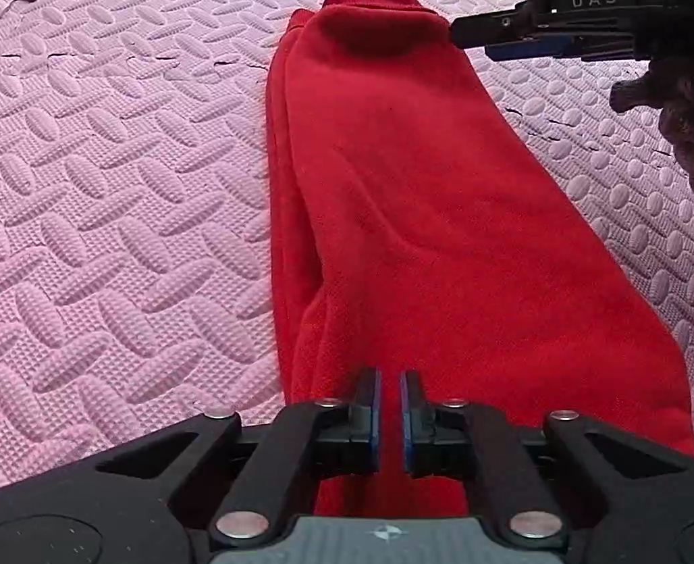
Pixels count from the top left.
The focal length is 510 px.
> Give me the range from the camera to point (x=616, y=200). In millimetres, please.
Its depth is about 301 mm.
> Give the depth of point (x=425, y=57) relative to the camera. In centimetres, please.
It's roughly 25.3 cm from the lens.
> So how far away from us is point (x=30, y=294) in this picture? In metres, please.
Approximately 0.175 m.
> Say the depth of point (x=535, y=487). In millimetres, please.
67 mm, roughly.
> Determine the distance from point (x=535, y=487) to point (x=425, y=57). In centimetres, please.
Close to 24.2 cm.
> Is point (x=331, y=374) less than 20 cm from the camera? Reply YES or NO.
YES
